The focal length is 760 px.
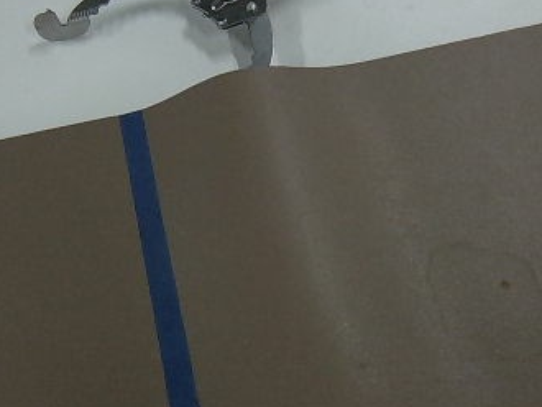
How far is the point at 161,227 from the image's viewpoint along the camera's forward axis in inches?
11.61

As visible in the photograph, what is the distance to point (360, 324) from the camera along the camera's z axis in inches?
10.64

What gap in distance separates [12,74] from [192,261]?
0.261 meters

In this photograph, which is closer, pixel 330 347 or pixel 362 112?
pixel 330 347

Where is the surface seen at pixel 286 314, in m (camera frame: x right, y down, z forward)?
(0.006, 0.040, 0.273)

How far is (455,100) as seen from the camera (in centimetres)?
32.2

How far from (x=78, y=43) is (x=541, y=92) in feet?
0.984

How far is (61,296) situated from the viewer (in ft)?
0.924

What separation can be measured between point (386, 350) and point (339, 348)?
0.65 inches

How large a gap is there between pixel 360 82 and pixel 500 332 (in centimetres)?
12.3

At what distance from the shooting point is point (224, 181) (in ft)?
1.000

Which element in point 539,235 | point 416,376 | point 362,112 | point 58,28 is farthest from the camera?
point 58,28

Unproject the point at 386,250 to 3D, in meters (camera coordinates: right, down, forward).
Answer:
(0.043, 0.018, 0.286)

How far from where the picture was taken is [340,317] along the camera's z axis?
0.272m

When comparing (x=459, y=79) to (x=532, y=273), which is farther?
(x=459, y=79)

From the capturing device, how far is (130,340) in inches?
10.67

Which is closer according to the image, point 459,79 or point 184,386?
point 184,386

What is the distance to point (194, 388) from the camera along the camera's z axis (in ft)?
0.853

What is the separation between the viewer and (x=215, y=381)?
0.856ft

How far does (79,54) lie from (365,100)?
239 mm

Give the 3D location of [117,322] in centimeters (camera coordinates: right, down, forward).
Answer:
(-5.6, 4.3, 27.5)

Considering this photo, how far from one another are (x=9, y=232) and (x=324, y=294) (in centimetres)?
12.6

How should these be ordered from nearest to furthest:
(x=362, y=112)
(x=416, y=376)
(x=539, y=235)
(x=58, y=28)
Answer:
(x=416, y=376), (x=539, y=235), (x=362, y=112), (x=58, y=28)
